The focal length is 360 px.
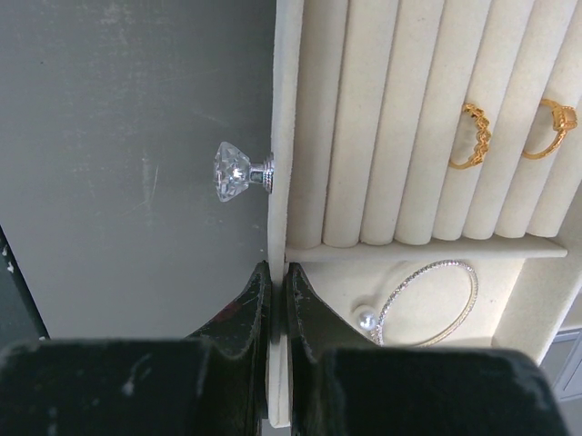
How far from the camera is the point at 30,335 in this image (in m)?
0.209

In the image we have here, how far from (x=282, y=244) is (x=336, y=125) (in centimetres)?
5.9

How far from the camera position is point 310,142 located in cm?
15.1

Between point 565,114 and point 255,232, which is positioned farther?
point 255,232

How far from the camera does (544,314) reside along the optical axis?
19.6 cm

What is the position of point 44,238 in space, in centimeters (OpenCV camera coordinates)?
(-12.8, 0.9, 18.3)

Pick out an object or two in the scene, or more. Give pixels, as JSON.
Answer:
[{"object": "silver bracelet", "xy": [474, 286]}]

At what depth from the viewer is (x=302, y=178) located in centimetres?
15.7

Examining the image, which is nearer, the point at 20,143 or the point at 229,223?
the point at 20,143

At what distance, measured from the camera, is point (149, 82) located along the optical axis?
0.158 m

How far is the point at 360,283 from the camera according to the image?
0.194 metres

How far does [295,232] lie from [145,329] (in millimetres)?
130

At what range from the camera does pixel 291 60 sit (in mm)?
106

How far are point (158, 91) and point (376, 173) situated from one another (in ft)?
0.347

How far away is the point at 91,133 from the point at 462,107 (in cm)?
16.9

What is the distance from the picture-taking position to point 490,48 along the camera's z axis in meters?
0.146

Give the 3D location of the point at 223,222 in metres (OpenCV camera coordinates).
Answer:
(-0.038, 0.001, 0.202)

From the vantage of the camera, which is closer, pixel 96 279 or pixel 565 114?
pixel 565 114
